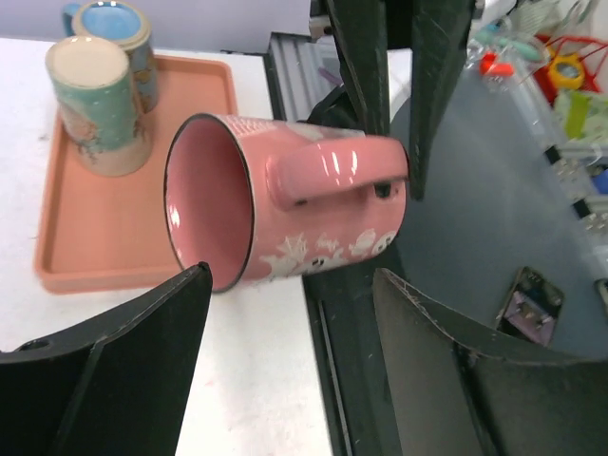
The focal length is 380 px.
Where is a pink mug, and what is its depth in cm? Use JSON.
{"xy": [271, 199], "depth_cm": 14.8}
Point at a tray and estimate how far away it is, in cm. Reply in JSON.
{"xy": [102, 235], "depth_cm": 43.5}
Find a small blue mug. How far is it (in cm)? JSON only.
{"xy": [115, 21], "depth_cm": 42.8}
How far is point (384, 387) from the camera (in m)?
0.451
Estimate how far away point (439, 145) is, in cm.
65.3
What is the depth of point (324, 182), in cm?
13.2
